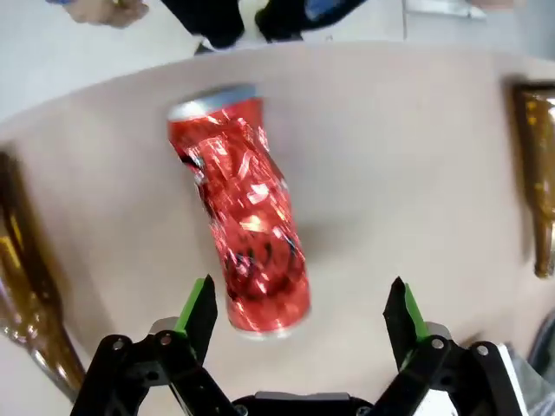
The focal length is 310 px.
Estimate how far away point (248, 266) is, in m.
0.157
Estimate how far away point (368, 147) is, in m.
0.199
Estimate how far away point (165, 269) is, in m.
0.197
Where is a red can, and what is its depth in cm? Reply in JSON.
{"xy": [247, 237], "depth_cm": 15.4}
